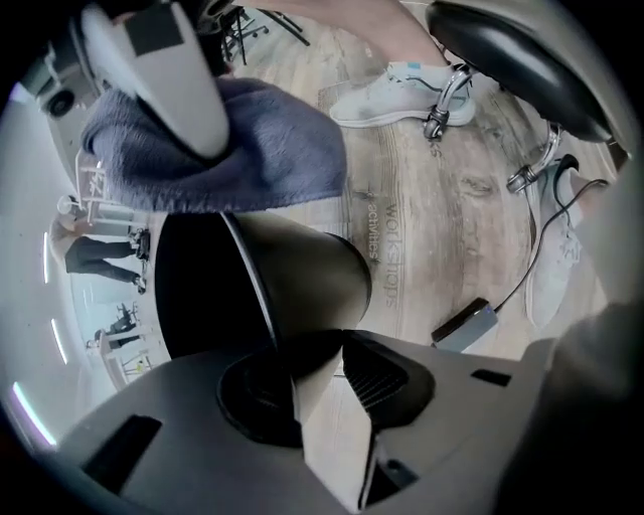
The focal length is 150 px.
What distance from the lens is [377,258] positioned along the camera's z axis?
0.897ft

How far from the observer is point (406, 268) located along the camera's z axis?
25.3 cm

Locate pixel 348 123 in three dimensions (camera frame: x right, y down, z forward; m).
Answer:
(0.058, -0.306, 0.280)

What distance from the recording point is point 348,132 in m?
0.29

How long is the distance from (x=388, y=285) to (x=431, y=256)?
0.299 ft

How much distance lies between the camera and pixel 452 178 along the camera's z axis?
21.3 cm

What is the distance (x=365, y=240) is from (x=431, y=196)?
0.15 m

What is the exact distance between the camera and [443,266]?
22.6 centimetres

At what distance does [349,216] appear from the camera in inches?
11.59

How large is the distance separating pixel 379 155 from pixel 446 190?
14.7 cm

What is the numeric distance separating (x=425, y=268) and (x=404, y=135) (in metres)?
0.27

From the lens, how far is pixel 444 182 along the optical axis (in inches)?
8.68

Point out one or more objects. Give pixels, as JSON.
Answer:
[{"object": "bin wall", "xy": [301, 271]}]

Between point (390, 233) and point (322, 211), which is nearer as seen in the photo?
point (390, 233)

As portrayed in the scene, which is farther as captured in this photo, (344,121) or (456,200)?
(344,121)

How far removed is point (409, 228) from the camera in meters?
0.25

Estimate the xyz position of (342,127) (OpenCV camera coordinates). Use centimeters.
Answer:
(4.6, -30.9, 29.8)
